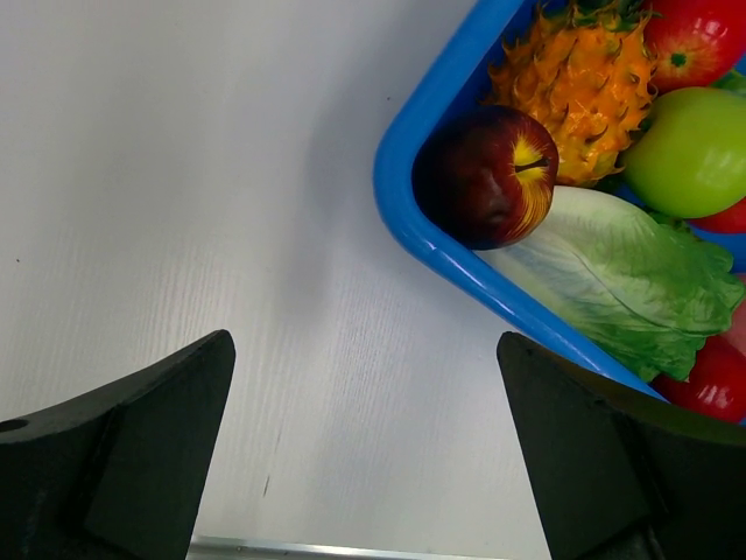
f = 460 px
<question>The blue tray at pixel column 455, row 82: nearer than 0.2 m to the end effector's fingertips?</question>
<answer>Yes</answer>
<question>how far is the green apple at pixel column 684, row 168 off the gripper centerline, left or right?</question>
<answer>Right by 0.189 m</answer>
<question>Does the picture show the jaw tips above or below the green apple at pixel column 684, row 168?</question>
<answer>Below</answer>
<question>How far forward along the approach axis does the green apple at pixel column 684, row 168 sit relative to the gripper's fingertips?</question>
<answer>0.150 m</answer>
